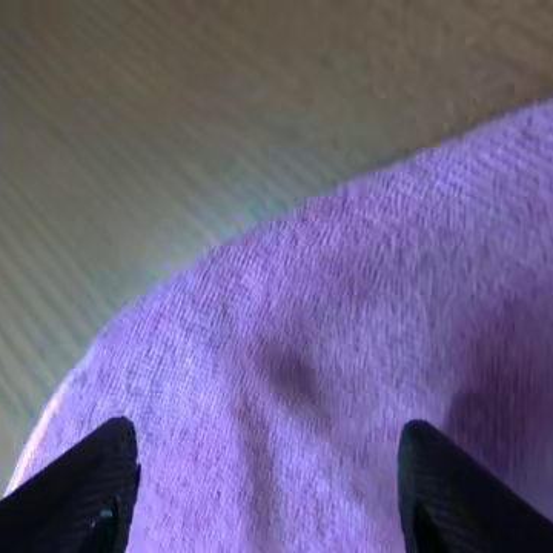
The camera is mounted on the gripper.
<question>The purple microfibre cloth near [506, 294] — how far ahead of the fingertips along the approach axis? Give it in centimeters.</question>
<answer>1.4 cm.</answer>
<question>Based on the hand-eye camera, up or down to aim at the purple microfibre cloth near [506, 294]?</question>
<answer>Up.</answer>
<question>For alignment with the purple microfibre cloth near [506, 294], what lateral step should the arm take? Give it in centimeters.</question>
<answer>4.7 cm to the right.</answer>
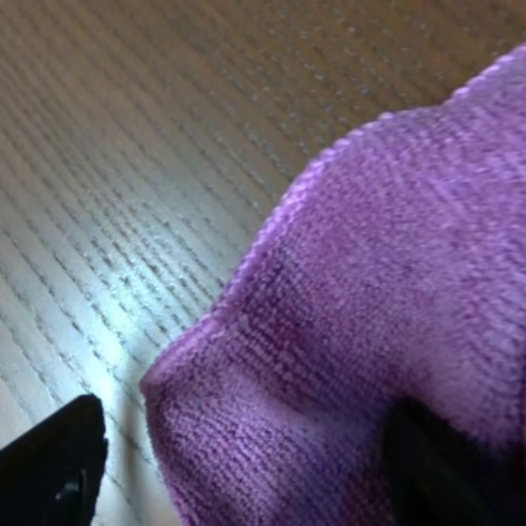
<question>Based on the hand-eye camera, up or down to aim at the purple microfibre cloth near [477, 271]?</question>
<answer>Up.</answer>
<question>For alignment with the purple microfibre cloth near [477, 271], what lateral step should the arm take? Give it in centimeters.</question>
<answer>4.2 cm to the right.</answer>
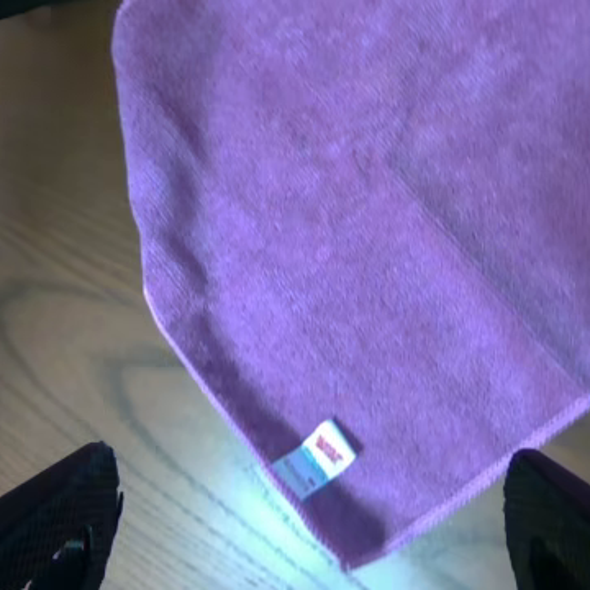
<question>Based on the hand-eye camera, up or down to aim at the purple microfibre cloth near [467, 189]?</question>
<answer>Up.</answer>
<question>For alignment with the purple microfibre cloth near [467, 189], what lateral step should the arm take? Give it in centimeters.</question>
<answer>6.8 cm to the right.</answer>
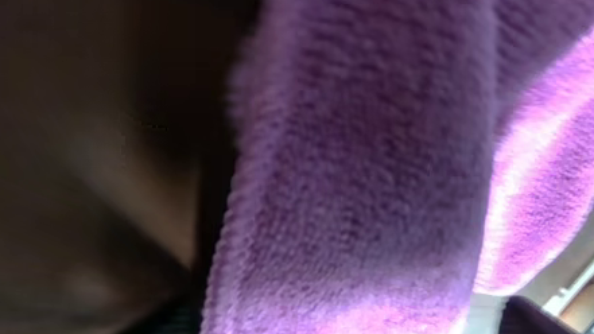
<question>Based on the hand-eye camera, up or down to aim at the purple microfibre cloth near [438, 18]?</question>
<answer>Up.</answer>
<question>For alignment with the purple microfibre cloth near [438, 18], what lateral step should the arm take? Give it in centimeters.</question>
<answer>1.3 cm to the right.</answer>
